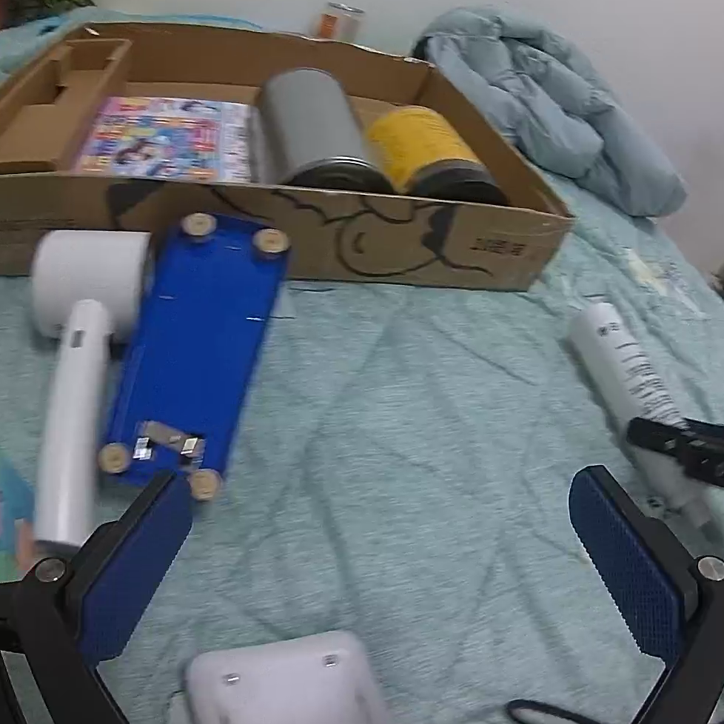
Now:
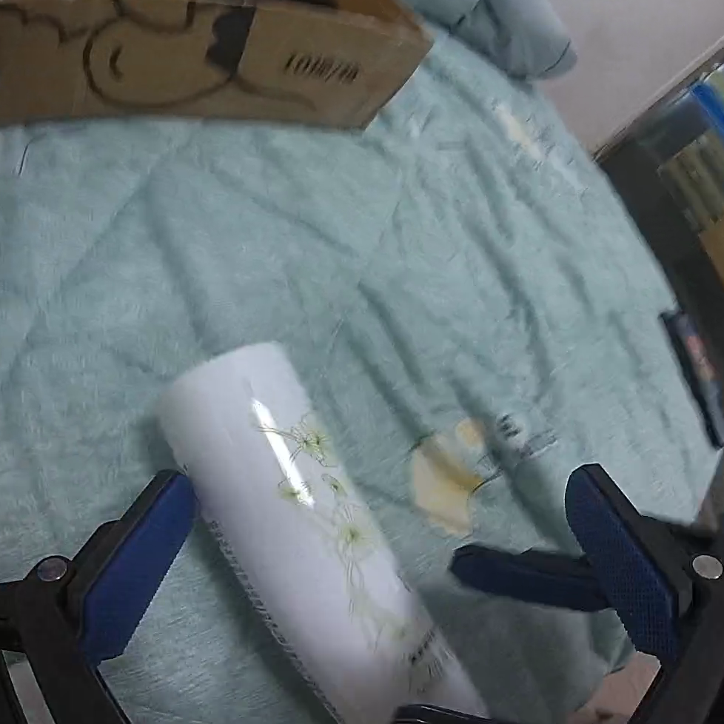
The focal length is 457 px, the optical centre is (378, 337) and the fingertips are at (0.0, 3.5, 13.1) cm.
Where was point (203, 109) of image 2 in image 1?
[415, 278]
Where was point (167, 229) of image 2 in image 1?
[408, 367]
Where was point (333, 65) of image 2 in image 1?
[507, 244]
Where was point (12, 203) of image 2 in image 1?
[290, 338]
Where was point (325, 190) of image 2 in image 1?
[509, 338]
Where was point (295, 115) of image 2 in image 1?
[480, 281]
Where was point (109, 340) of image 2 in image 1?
[376, 436]
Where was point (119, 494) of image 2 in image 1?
[388, 531]
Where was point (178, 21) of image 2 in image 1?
[405, 216]
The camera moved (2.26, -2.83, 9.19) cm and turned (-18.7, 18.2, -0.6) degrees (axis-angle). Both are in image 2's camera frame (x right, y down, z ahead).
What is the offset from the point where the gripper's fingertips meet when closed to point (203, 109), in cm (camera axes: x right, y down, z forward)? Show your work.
In image 1: (415, 278)
Lens distortion: too large to triangulate
Depth ≈ 22.0 cm
Right of the camera ≈ -9.8 cm
Down from the camera ≈ -12.8 cm
From the fingertips = (right, down, depth) - fingertips = (-9.8, -12.8, 22.0) - (0.0, 3.5, 13.1) = (-9.8, -16.3, 8.9) cm
Between the fingers? no
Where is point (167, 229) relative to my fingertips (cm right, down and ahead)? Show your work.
In image 1: (408, 367)
Lens distortion: too large to triangulate
Depth ≈ 18.9 cm
Right of the camera ≈ -9.6 cm
Down from the camera ≈ -4.9 cm
From the fingertips = (right, down, depth) - fingertips = (-9.6, -4.9, 18.9) - (0.0, 3.5, 13.1) = (-9.6, -8.4, 5.8) cm
Between the fingers? no
